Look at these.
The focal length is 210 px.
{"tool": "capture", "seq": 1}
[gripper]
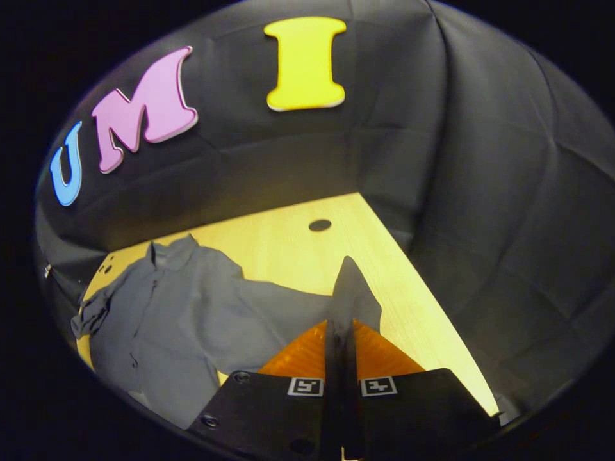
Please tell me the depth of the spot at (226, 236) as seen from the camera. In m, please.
0.497 metres.
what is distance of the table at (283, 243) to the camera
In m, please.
0.432 metres or so.
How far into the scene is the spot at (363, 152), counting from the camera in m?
The camera is 0.463 metres from the spot at (363, 152).
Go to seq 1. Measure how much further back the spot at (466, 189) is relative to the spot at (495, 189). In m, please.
About 0.069 metres.
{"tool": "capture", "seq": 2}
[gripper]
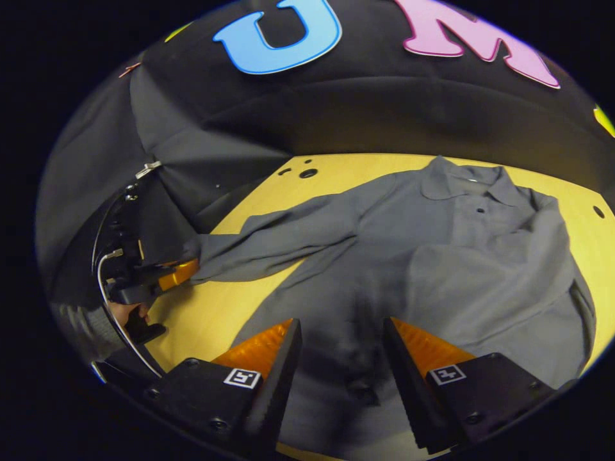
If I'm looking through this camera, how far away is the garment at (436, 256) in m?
That's 0.223 metres.
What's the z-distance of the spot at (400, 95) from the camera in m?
0.317 metres, roughly.
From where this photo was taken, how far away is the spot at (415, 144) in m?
Estimated at 0.429 metres.
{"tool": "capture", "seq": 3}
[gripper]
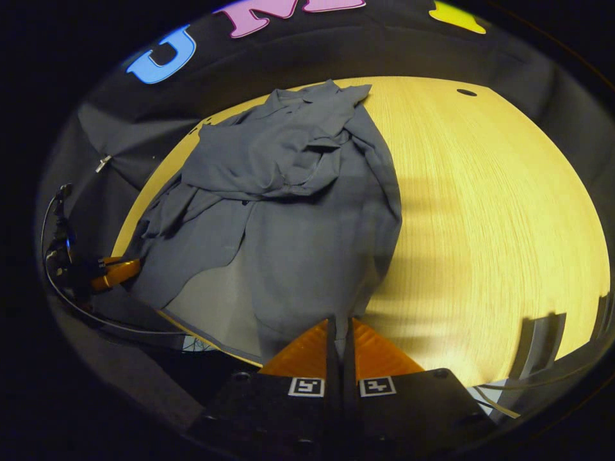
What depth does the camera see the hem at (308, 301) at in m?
That's 0.166 metres.
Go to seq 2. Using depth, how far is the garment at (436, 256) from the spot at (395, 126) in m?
0.378 metres or so.
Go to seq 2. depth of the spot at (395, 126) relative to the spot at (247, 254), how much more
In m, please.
Just about 0.058 metres.
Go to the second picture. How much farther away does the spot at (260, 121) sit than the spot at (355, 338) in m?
Looks like 0.338 metres.
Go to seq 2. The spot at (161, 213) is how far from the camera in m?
0.631 metres from the camera.
